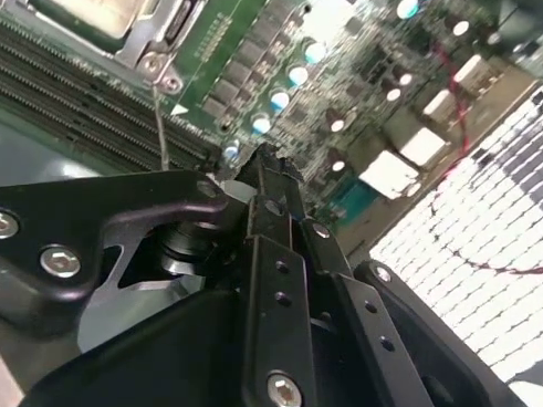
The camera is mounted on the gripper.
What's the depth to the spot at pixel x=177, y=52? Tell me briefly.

The camera is separated from the spot at pixel x=177, y=52 by 19.1 centimetres.

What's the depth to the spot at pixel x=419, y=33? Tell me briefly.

The camera is separated from the spot at pixel x=419, y=33 by 19.6 centimetres.

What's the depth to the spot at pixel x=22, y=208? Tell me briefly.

The camera is separated from the spot at pixel x=22, y=208 by 7.2 centimetres.

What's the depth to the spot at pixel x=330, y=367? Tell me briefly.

The camera is separated from the spot at pixel x=330, y=367 by 8.2 centimetres.

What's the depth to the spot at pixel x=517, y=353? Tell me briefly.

The camera is separated from the spot at pixel x=517, y=353 by 13.4 centimetres.

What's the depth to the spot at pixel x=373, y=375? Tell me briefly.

The camera is separated from the spot at pixel x=373, y=375 by 7.5 centimetres.

